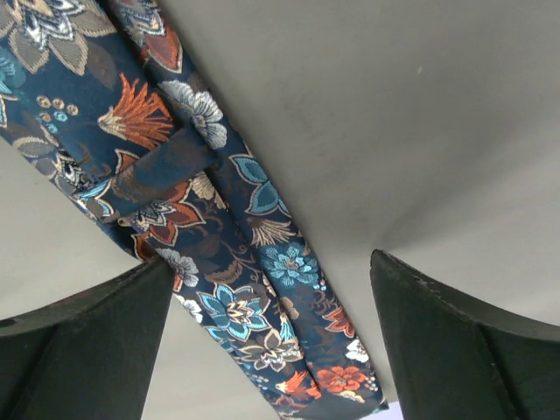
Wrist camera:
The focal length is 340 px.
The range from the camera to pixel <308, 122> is 4.5in.
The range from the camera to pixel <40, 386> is 2.5in.
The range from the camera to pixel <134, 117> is 4.0in.
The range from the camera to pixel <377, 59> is 4.0in.
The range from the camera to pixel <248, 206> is 5.1in.
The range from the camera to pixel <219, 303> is 5.9in.
